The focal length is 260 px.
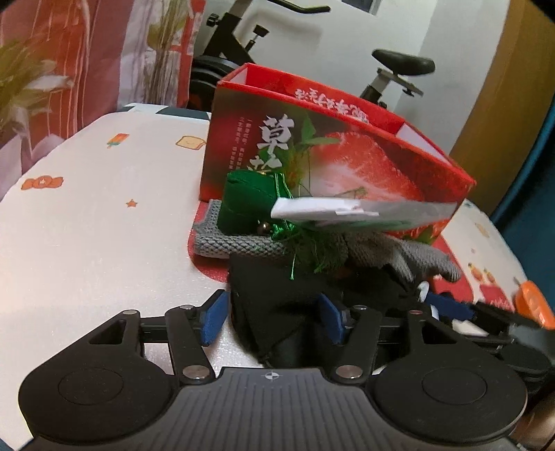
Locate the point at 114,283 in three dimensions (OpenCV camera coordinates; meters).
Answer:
(-0.119, 0.038, 0.167)

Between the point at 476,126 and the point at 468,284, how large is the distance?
1.881 feet

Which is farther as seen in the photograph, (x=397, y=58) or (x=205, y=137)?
(x=397, y=58)

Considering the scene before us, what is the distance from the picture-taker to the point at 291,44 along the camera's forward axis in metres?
0.91

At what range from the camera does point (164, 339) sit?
0.09 m

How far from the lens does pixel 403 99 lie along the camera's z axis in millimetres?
1001

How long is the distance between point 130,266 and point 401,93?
1.31 metres

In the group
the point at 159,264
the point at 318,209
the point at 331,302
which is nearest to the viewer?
the point at 331,302

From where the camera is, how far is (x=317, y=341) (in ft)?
0.48

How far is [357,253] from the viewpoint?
0.785ft

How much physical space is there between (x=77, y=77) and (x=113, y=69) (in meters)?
0.11

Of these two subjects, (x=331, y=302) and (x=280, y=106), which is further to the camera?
(x=280, y=106)

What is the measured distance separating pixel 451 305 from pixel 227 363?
0.20 m

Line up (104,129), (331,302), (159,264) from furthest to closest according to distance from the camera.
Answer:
(104,129)
(159,264)
(331,302)

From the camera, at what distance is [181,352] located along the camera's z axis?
2.61 inches

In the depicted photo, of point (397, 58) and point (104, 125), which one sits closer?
point (104, 125)

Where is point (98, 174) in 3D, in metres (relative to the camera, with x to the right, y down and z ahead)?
(-0.204, -0.069, 0.249)

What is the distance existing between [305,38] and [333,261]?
3.594ft

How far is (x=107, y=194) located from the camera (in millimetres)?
231

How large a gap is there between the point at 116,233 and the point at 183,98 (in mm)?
661

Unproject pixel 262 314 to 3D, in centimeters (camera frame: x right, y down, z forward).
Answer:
(-0.6, 4.7, 14.7)

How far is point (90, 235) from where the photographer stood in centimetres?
18.9

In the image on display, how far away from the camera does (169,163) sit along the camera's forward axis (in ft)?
0.99
